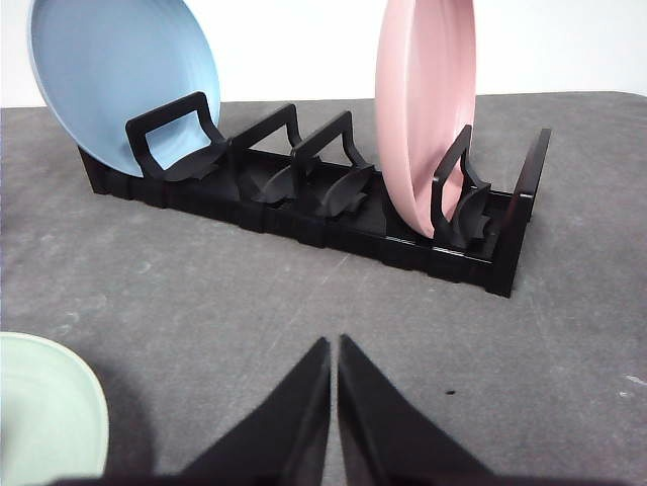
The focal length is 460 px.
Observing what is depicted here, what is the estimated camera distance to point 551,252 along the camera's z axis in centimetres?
35.6

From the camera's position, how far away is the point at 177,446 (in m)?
0.230

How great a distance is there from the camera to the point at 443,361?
26.9 cm

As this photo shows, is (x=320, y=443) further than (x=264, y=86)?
No

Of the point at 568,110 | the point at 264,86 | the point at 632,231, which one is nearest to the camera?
the point at 632,231

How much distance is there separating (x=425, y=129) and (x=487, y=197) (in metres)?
0.085

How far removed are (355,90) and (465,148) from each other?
36.4 centimetres

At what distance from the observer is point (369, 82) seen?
0.690 metres

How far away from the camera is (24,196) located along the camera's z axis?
1.508 ft

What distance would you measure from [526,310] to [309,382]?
0.808 feet

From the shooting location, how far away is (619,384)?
0.252 m

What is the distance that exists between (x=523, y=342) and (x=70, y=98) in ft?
1.300

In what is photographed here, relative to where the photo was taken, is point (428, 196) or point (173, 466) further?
point (428, 196)

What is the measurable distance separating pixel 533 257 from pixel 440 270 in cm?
7.9

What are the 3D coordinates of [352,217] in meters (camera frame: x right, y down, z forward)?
(0.017, -0.021, 0.397)

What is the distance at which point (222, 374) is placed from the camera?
267 millimetres

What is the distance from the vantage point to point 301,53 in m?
0.669

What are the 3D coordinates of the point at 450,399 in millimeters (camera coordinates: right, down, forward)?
(64, 85, 248)

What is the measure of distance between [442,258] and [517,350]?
0.264 feet

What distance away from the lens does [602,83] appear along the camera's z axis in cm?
68.1

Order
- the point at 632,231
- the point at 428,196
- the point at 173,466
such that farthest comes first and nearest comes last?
1. the point at 632,231
2. the point at 428,196
3. the point at 173,466

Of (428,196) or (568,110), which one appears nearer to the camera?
(428,196)

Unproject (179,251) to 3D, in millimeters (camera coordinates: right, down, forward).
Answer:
(-124, 8, 372)
